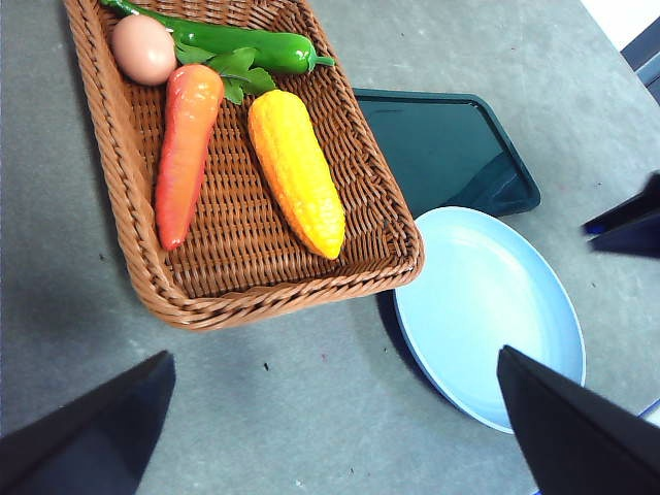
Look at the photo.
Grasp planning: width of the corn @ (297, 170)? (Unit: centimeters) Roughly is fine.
Roughly 5 cm.
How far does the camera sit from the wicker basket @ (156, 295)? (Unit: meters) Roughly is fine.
Roughly 0.23 m.
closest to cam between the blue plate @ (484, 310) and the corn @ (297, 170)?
The corn.
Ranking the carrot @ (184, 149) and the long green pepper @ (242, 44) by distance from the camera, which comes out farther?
The long green pepper.
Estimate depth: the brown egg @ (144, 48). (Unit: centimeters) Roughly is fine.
Roughly 33 cm.
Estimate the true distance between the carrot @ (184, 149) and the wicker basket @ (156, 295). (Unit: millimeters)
Roughly 118 mm.
